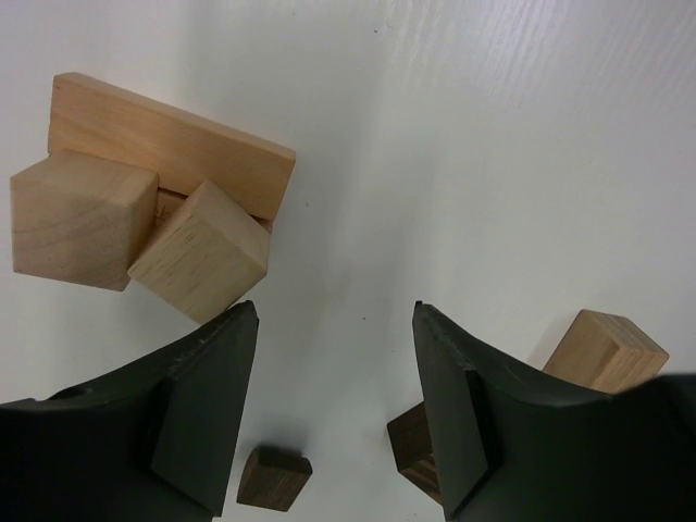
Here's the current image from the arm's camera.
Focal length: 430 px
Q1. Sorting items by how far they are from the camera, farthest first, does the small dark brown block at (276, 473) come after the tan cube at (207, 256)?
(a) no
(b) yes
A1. a

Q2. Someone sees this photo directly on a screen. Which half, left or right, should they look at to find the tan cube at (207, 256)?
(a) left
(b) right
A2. a

